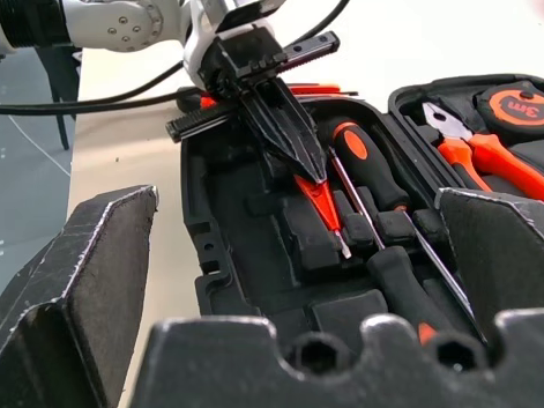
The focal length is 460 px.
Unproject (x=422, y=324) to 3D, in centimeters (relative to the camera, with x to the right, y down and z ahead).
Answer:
(6.7, 5.3, 20.4)

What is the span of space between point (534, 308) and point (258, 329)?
0.147ft

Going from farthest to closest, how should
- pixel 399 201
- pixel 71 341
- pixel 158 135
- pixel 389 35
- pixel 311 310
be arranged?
1. pixel 389 35
2. pixel 158 135
3. pixel 399 201
4. pixel 311 310
5. pixel 71 341

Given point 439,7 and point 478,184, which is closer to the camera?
point 478,184

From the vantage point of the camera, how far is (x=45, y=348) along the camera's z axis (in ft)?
0.196

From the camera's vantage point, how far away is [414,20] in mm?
526

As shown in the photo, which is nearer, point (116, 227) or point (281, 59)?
point (116, 227)

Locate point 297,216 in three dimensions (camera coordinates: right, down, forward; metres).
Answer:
(0.014, 0.006, 0.254)

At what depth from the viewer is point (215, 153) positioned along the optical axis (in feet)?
0.993

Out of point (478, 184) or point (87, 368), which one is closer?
point (87, 368)

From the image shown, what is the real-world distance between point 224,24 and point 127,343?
20.5 cm

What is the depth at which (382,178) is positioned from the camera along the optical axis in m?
0.277

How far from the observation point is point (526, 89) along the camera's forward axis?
13.61 inches

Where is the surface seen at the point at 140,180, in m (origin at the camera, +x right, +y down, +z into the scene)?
(-0.090, -0.016, 0.311)

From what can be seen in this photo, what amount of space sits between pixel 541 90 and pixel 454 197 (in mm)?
322

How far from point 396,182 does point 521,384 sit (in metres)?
0.246

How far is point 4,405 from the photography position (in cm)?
5.6

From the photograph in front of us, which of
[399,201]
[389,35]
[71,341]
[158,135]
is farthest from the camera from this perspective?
[389,35]

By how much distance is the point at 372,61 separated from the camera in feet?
1.464

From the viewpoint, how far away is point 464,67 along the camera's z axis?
44.2cm

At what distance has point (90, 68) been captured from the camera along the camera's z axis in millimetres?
422

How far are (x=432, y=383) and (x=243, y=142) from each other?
27.3 cm

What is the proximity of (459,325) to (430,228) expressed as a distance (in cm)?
5.6
